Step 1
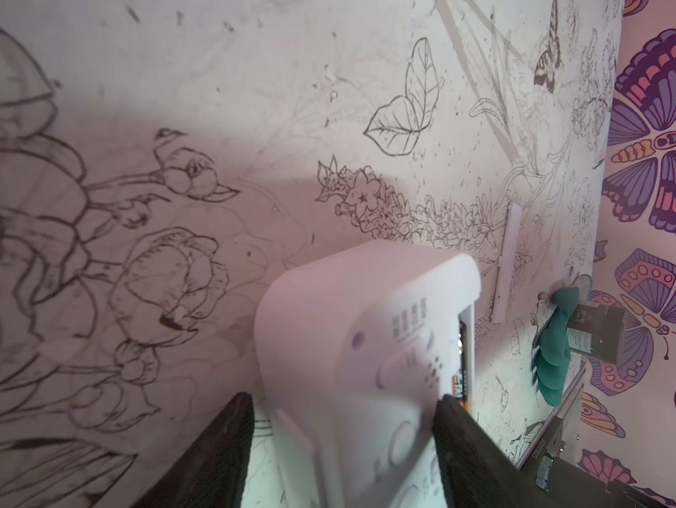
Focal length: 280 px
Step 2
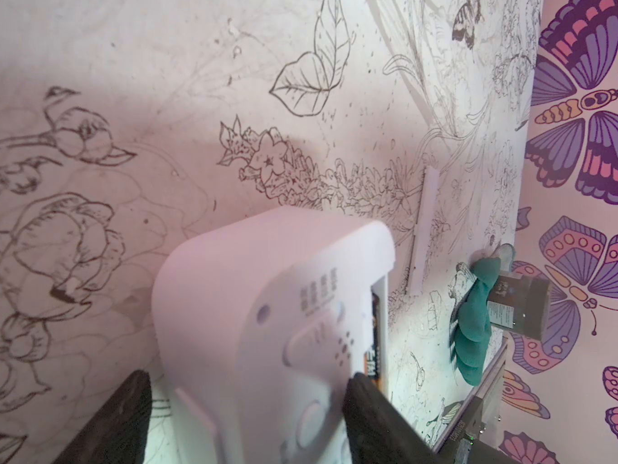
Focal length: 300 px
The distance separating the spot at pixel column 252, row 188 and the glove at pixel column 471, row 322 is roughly 33.6 cm.
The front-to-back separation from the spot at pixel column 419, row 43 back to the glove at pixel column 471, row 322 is 15.0 cm.
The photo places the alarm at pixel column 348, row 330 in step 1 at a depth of 6.6 cm.
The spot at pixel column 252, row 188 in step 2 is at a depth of 12.1 cm.
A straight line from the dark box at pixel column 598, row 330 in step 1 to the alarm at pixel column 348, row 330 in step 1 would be 43.9 cm long.
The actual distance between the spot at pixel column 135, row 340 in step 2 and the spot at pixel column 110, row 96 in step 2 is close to 7.0 cm.
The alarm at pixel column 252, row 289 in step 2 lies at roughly 6.7 cm from the camera.
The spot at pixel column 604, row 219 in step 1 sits 52.4 cm from the camera.
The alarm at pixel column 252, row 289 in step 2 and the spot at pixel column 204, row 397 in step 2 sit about 3.0 cm from each other.
